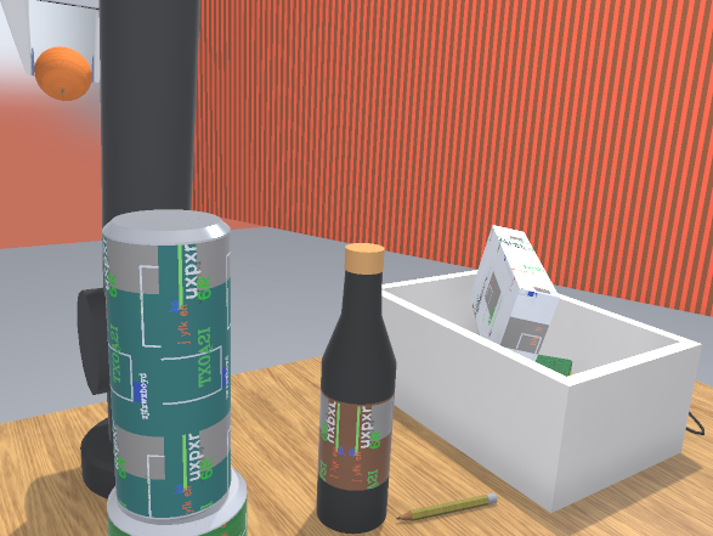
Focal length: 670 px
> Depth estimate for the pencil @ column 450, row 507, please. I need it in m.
0.569
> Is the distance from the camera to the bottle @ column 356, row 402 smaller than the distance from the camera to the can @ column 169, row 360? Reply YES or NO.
NO.
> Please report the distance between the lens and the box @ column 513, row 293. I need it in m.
0.648
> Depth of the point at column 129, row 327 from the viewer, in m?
0.275
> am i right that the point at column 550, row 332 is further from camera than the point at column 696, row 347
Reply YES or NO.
YES.
